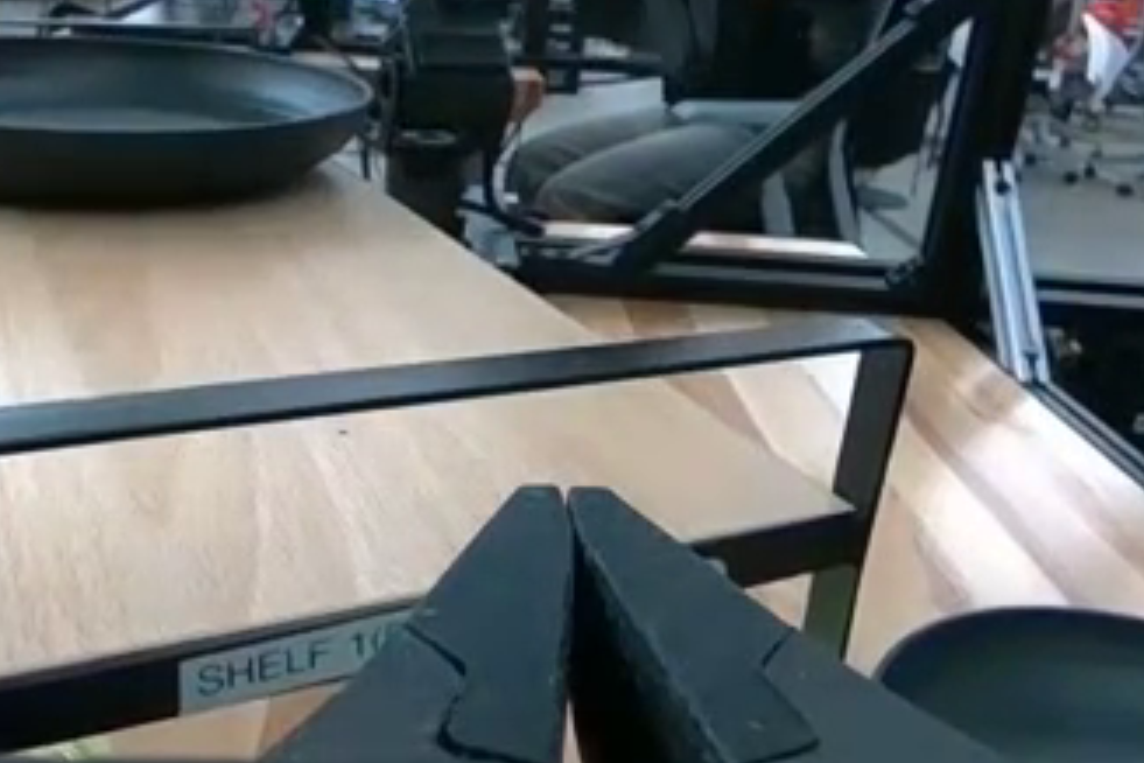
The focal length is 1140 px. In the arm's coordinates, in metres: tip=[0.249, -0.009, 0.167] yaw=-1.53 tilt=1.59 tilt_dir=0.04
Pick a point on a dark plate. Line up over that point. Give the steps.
Dark plate: pixel (1068, 684)
Spot straight below the gripper: below the picture
Error right in the picture ≈ 0.206 m
Error up in the picture ≈ 0.232 m
Picture right, in the arm's axes = (cos(yaw), sin(yaw)) = (cos(-1.53), sin(-1.53)) = (0.041, -0.999)
Picture up, in the arm's axes = (-sin(yaw), cos(yaw)) = (0.999, 0.041)
Move = error right · picture right + error up · picture up = 0.206 · (0.041, -0.999) + 0.232 · (0.999, 0.041) = (0.240, -0.196) m
Goal = tip + move = (0.249, -0.009) + (0.240, -0.196) = (0.489, -0.205) m
Distance to move = √(0.240² + (-0.196)²) = 0.310 m
Lined up before moving (within 0.02 m)? 0.310 ≥ 0.02, so no
